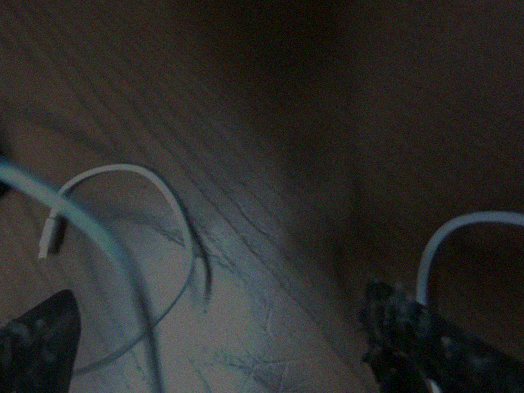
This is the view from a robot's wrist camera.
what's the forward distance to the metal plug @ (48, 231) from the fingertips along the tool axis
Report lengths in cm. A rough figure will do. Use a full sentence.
Moving straight along its axis, the tool tip reaches the level of the metal plug @ (48, 231) after 11 cm.

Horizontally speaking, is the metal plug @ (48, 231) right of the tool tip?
no

